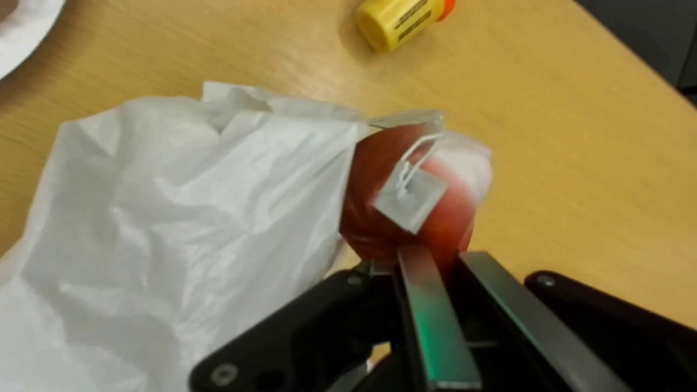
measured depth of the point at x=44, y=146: 23 cm
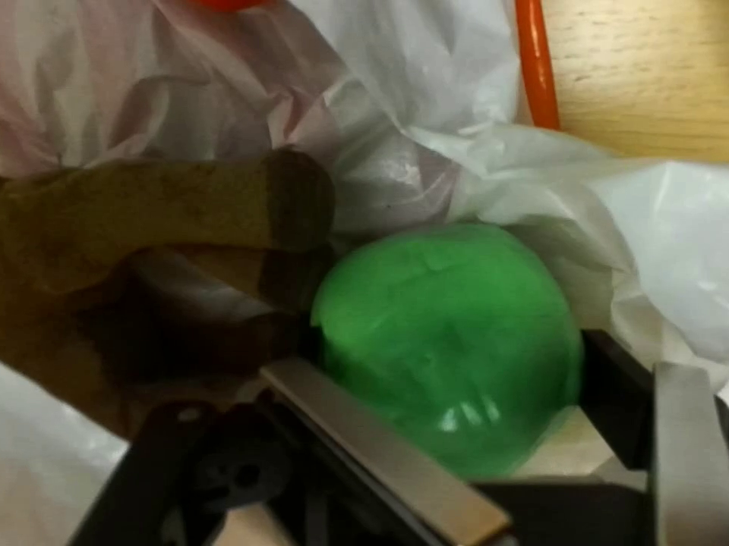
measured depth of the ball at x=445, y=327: 14 cm
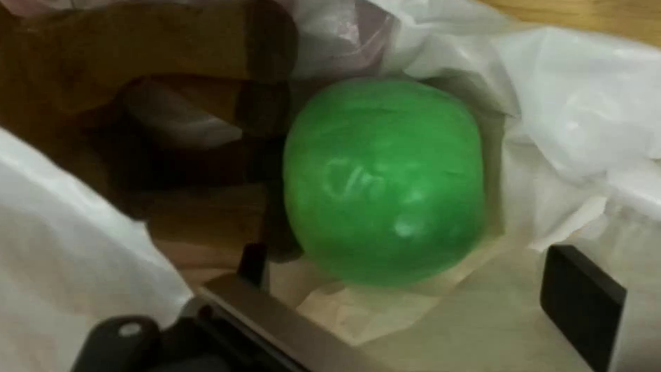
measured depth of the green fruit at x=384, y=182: 16 cm
